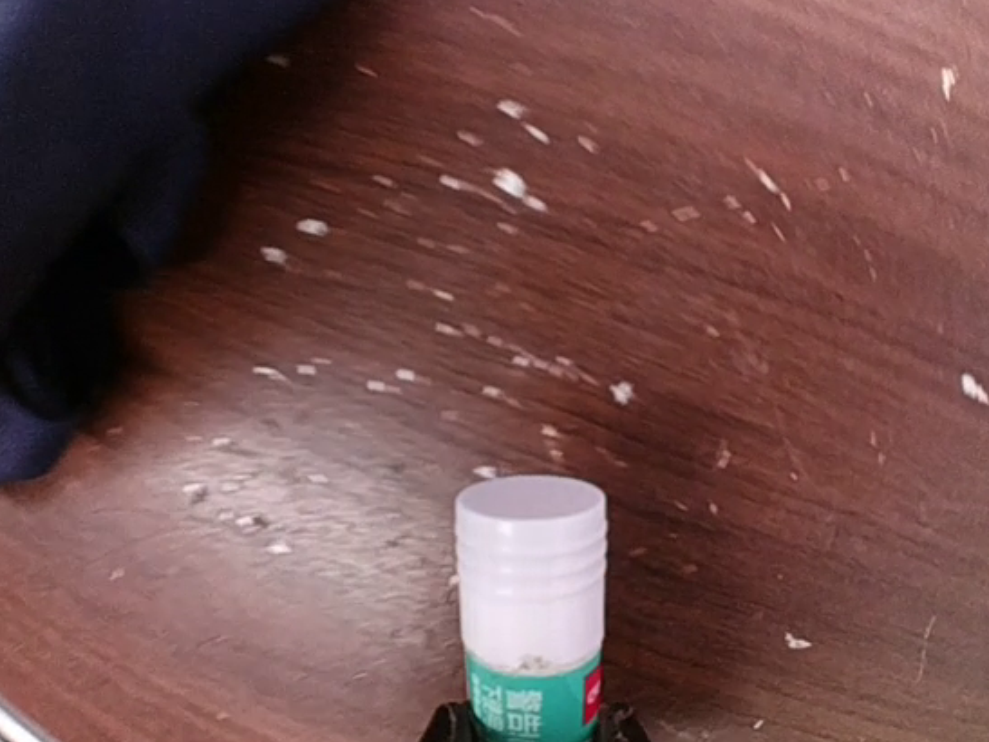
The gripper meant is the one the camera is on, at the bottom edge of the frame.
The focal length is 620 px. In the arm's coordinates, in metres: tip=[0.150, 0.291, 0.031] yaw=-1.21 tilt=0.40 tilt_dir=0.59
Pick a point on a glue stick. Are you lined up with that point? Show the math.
Glue stick: pixel (530, 532)
Where the gripper would land: (536, 730)
Gap right in the image ≈ 0.002 m
Gap up in the image ≈ 0.039 m
Image right, in the arm's axes = (cos(yaw), sin(yaw)) = (cos(-1.21), sin(-1.21)) = (0.353, -0.936)
Image up, in the arm's axes = (-sin(yaw), cos(yaw)) = (0.936, 0.353)
Move = gap right × image right + gap up × image up = 0.002 × (0.353, -0.936) + 0.039 × (0.936, 0.353) = (0.037, 0.012) m
New position = tip + move = (0.150, 0.291) + (0.037, 0.012) = (0.187, 0.303) m
Length of the move = √(0.037² + 0.012²) = 0.039 m
Lined up (within 0.02 m)? 0.039 ≥ 0.02, so no
